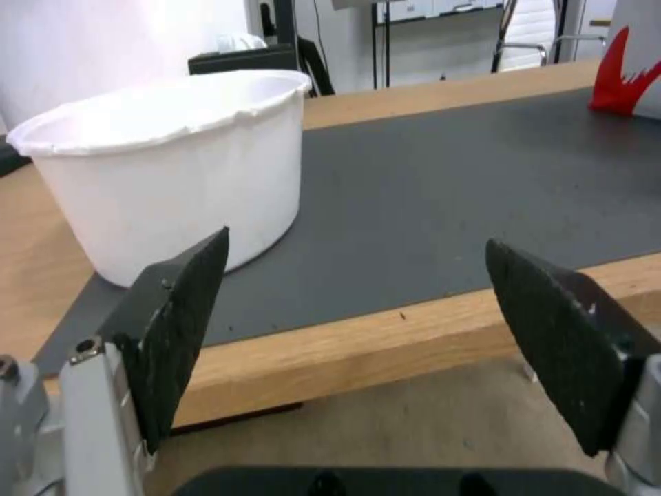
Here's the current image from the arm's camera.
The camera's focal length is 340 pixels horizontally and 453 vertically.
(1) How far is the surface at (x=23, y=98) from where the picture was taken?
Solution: 0.712 m
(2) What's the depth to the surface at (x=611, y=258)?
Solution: 0.238 m
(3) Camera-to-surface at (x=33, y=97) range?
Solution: 0.714 m
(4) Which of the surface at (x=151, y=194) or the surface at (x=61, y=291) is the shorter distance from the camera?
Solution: the surface at (x=151, y=194)
